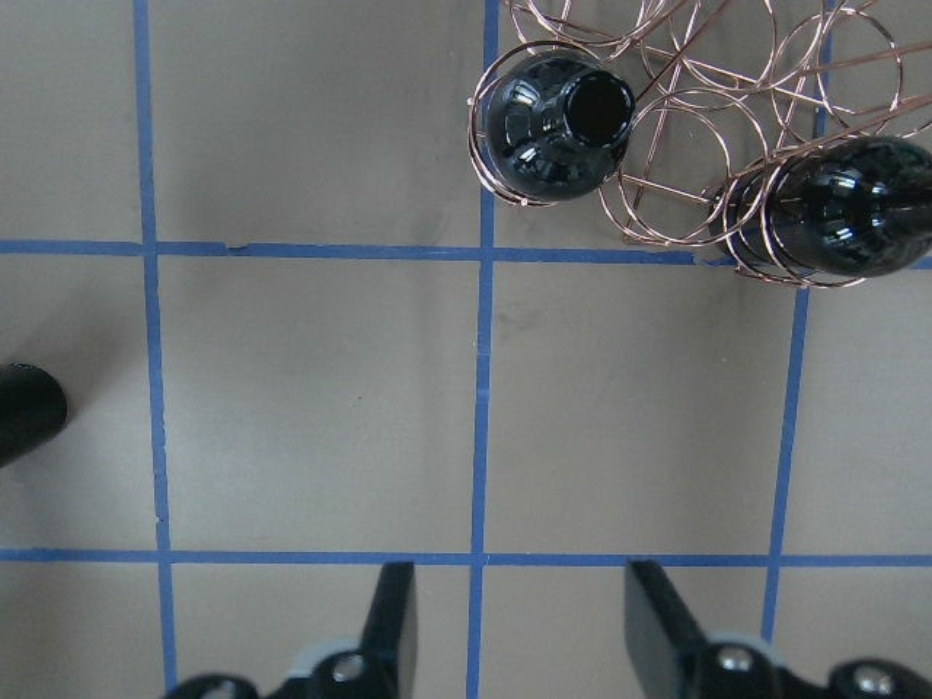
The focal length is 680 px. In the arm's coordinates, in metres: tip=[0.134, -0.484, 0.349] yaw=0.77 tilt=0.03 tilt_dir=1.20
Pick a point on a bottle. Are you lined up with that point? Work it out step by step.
Bottle: pixel (558, 112)
Going straight down, the gripper lands at: (475, 379)
Offset right in the picture ≈ 0.026 m
Offset up in the picture ≈ 0.134 m
Picture right, in the arm's axes = (cos(yaw), sin(yaw)) = (cos(0.77), sin(0.77)) = (0.718, 0.696)
Picture up, in the arm's axes = (-sin(yaw), cos(yaw)) = (-0.696, 0.718)
Move = offset right × picture right + offset up × picture up = 0.026 × (0.718, 0.696) + 0.134 × (-0.696, 0.718) = (-0.075, 0.114) m
Target = tip + move = (0.134, -0.484) + (-0.075, 0.114) = (0.059, -0.370) m
Distance to move = √((-0.075)² + 0.114²) = 0.136 m
Lined up (within 0.02 m)? 0.136 ≥ 0.02, so no
